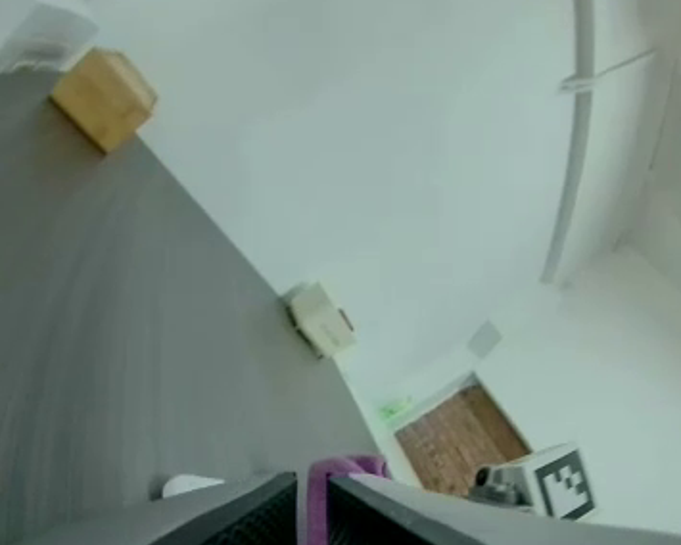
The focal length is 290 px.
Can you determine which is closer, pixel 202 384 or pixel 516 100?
pixel 202 384

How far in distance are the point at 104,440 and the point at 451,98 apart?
0.98 meters

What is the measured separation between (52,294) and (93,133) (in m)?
0.28

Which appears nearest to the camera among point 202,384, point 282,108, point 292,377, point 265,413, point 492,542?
point 492,542

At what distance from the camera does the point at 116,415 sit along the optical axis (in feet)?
0.41

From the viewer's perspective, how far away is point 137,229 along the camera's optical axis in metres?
0.29

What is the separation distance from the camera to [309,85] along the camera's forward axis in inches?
23.87

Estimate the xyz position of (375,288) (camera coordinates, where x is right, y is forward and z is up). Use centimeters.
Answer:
(13.1, 109.6, -5.9)

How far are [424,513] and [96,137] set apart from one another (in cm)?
47.9

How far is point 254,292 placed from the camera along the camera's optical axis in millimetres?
631

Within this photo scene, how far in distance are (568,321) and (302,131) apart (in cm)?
209.6

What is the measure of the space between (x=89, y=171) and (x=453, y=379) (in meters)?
1.97

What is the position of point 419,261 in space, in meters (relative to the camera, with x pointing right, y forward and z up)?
(0.302, 1.121, 0.045)

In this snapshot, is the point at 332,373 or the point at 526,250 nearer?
the point at 332,373

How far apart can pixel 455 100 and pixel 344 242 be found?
0.53 metres

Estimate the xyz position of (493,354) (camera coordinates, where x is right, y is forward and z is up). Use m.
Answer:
(1.036, 1.789, -0.506)

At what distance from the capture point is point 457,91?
2.497ft

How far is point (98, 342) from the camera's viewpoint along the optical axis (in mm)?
149

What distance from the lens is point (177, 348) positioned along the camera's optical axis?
0.23 meters

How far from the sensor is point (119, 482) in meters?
0.10

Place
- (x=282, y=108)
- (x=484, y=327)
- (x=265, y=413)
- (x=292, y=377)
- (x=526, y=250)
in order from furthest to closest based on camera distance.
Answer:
(x=484, y=327), (x=526, y=250), (x=282, y=108), (x=292, y=377), (x=265, y=413)

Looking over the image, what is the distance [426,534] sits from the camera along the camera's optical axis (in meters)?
0.05

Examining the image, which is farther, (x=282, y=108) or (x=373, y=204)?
(x=373, y=204)
